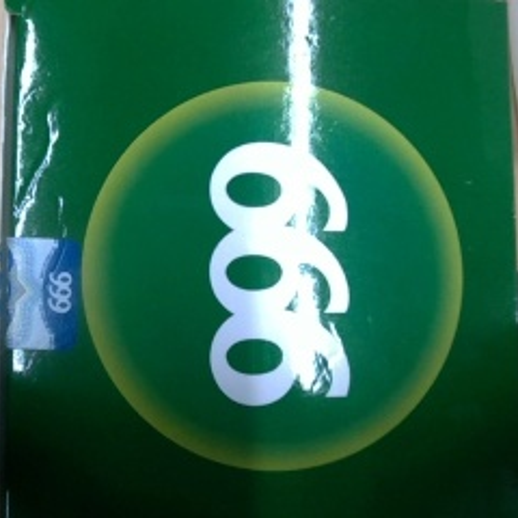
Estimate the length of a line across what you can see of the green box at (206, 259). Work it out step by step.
Actual span ~ 7.2 cm
Opposite edges: (3, 259), (514, 259)
Span in the image = 514 - 3 = 511 px
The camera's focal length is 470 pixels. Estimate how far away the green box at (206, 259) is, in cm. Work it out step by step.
Depth = focal length * actual span / span in the image = 470 * 7.2 / 511 = 6.6 cm
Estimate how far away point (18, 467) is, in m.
0.06
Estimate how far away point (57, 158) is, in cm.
6.4
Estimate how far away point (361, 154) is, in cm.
6.7
